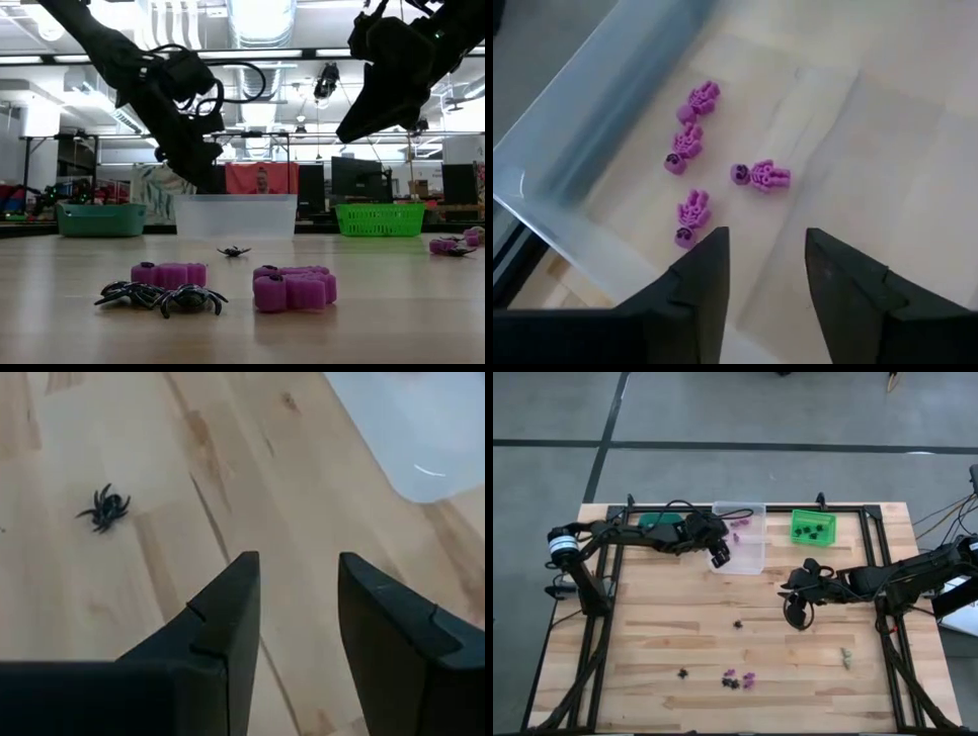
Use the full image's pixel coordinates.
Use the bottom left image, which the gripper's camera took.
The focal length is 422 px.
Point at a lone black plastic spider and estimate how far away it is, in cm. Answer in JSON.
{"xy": [102, 508], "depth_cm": 26.3}
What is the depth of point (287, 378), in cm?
30.9
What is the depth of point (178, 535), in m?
0.254
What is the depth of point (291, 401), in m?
0.299
